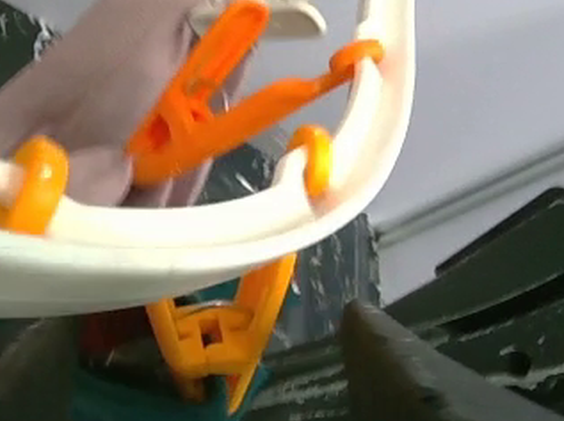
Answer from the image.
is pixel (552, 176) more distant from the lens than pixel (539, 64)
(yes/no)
yes
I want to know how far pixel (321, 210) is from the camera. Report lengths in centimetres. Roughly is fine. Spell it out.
fifteen centimetres
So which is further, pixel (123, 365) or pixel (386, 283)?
pixel (386, 283)
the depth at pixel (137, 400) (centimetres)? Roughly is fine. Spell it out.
eighteen centimetres
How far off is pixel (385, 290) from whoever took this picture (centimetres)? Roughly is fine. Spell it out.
one hundred fifteen centimetres
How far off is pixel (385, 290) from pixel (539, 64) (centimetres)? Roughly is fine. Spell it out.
forty-four centimetres
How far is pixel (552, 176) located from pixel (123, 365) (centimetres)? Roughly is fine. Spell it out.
ninety-six centimetres
